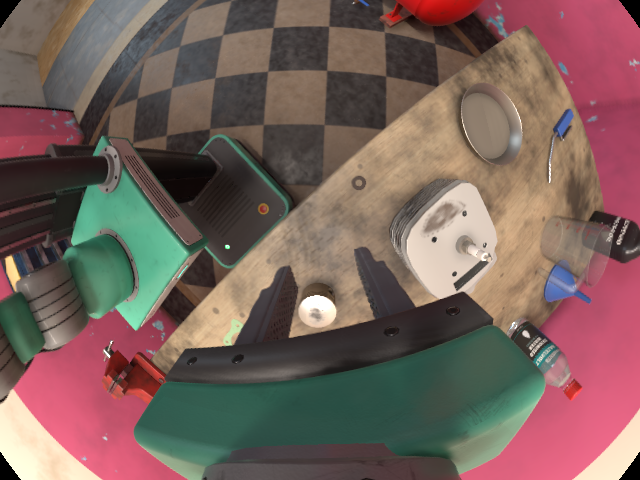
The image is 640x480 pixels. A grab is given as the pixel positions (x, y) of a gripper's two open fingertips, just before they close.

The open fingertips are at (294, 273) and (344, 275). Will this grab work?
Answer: No

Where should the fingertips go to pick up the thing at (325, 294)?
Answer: [[293, 300], [341, 303]]

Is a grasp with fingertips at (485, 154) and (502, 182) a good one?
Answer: No

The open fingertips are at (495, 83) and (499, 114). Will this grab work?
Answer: Yes

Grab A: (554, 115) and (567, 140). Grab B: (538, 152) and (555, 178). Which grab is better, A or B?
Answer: A

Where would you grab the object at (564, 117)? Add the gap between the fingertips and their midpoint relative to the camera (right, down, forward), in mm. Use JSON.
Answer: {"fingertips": [[551, 115], [568, 142]], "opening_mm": 82, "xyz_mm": [523, -241, 260]}

